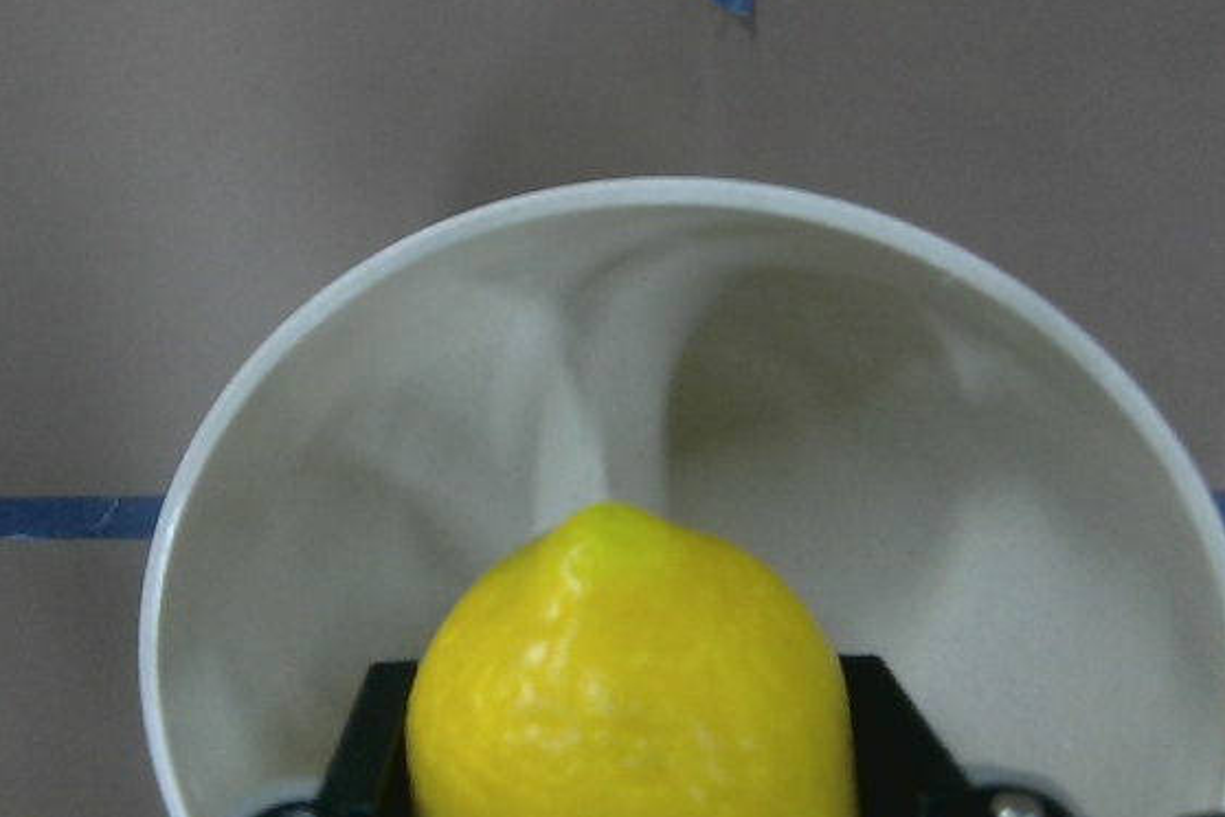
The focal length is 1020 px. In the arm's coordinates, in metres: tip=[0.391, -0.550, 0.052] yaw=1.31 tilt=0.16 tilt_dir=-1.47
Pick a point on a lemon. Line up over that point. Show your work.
Lemon: at (626, 697)
Where the gripper would land: (644, 586)
Error right in the image ≈ 0.003 m
Error up in the image ≈ 0.019 m (measured in the arm's xy plane; from this camera angle, the point appears below the landing spot)
Image right, in the arm's axes = (cos(yaw), sin(yaw)) = (cos(1.31), sin(1.31)) = (0.258, 0.966)
Image up, in the arm's axes = (-sin(yaw), cos(yaw)) = (-0.966, 0.258)
Move = error right × image right + error up × image up = 0.003 × (0.258, 0.966) + 0.019 × (-0.966, 0.258) = (-0.018, 0.008) m
Goal = tip + move = (0.391, -0.550) + (-0.018, 0.008) = (0.373, -0.542) m
Length of the move = √((-0.018)² + 0.008²) = 0.01970 m
Lined up before the move (within 0.02 m)? 0.01970 < 0.02, so yes
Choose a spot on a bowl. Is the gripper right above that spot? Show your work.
Bowl: at (789, 372)
Where the gripper would land: (644, 586)
Error right in the image ≈ 0.028 m
Error up in the image ≈ 0.046 m
Image right, in the arm's axes = (cos(yaw), sin(yaw)) = (cos(1.31), sin(1.31)) = (0.258, 0.966)
Image up, in the arm's axes = (-sin(yaw), cos(yaw)) = (-0.966, 0.258)
Move = error right × image right + error up × image up = 0.028 × (0.258, 0.966) + 0.046 × (-0.966, 0.258) = (-0.037, 0.039) m
Goal = tip + move = (0.391, -0.550) + (-0.037, 0.039) = (0.354, -0.511) m
Length of the move = √((-0.037)² + 0.039²) = 0.054 m
Lined up (within 0.02 m)? 0.054 ≥ 0.02, so no
